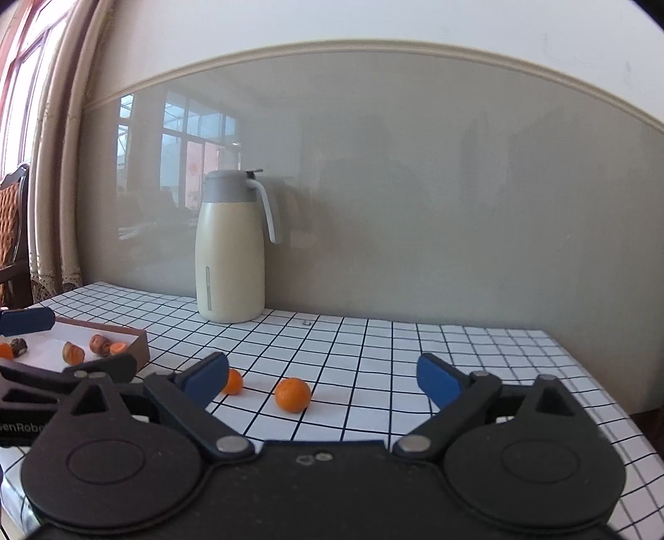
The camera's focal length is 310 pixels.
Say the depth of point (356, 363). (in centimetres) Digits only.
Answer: 43.6
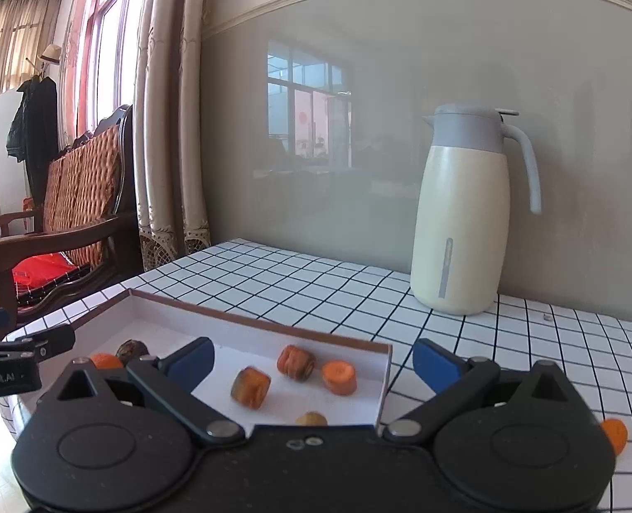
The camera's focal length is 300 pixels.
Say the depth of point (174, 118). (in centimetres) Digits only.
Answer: 63.5
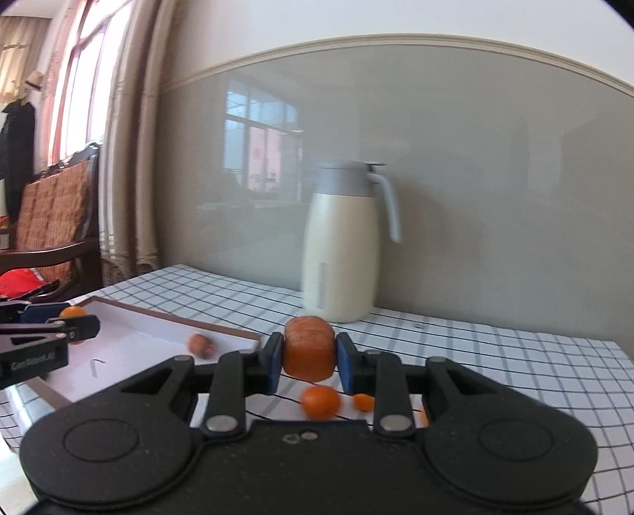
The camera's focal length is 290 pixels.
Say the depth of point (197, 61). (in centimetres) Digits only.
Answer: 66.8
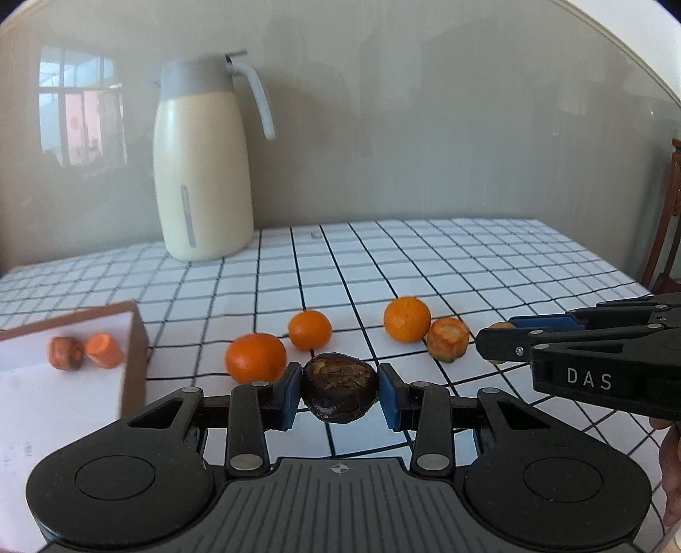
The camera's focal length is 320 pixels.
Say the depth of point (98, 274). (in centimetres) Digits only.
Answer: 36.6
